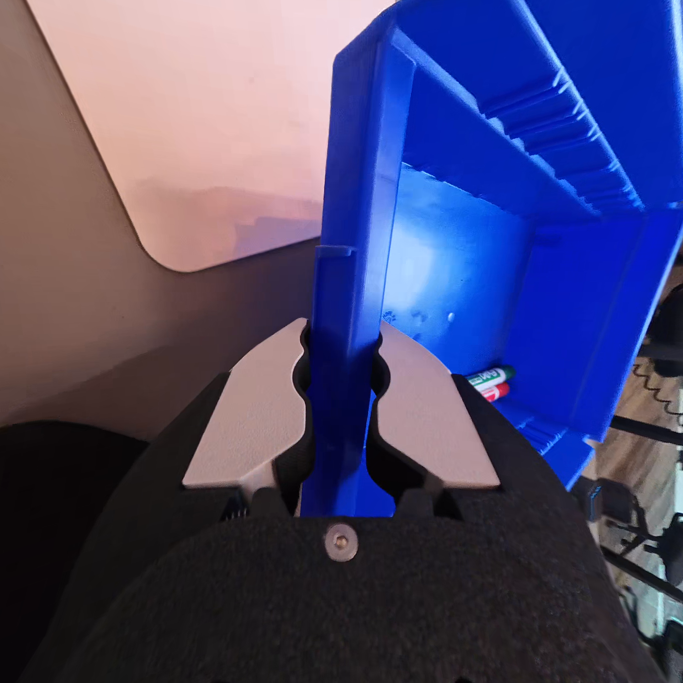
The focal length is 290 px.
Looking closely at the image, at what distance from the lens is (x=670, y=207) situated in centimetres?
21.9

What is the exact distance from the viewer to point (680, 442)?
1552 mm

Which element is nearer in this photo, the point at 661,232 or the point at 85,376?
the point at 85,376

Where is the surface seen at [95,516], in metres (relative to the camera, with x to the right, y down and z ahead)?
(-0.124, 0.088, 0.145)

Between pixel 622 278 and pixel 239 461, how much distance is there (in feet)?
1.079

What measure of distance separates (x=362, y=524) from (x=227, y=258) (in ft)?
0.566

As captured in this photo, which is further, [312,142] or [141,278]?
[312,142]

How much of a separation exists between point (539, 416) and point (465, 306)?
155 mm

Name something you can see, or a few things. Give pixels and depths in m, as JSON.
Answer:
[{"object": "green marker", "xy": [493, 375], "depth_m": 0.275}, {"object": "whiteboard", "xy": [207, 122], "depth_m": 0.168}]

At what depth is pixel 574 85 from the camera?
10.8cm

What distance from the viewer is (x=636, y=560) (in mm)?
3035

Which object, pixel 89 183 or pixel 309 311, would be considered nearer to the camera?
pixel 89 183

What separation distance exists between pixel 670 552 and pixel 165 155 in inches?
164.69

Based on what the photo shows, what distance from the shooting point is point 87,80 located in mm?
141

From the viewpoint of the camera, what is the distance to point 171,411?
0.175 meters

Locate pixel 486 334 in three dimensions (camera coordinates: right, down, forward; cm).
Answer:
(13.6, -0.7, 26.9)

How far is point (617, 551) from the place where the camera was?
9.711 ft

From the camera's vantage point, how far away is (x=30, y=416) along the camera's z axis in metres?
0.144
